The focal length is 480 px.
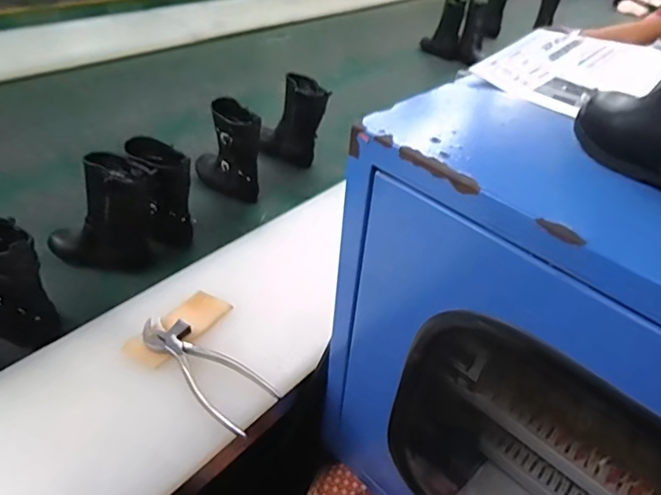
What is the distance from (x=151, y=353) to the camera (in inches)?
23.72

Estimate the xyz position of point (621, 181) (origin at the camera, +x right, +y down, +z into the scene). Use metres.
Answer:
(0.211, -0.048, 0.336)

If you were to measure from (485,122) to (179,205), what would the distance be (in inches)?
20.34

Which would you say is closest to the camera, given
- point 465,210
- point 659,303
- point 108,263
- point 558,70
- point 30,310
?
point 659,303

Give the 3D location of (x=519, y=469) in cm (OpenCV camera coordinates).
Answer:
(25.1, 29.5, 62.2)

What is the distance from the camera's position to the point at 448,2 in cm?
154.1

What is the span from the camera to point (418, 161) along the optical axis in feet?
1.142

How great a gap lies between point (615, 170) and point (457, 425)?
564 mm

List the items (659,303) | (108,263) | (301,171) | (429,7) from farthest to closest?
(429,7)
(301,171)
(108,263)
(659,303)

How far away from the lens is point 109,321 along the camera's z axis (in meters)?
0.626

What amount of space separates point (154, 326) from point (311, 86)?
56.6 cm

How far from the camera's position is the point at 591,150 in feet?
1.178

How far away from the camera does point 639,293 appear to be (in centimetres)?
26.8

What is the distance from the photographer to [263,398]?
0.570 metres

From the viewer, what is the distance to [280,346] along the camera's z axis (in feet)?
2.083

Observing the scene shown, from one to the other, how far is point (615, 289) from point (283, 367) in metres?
0.428

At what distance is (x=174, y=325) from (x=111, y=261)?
0.217 meters

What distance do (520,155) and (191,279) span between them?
49.0cm

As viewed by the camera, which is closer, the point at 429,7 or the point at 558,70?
the point at 558,70

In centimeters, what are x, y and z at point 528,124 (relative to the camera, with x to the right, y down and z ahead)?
(16.9, -10.5, 39.9)

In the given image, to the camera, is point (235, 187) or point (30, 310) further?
point (235, 187)

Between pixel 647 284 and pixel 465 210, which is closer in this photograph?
pixel 647 284

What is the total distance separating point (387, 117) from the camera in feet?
1.263
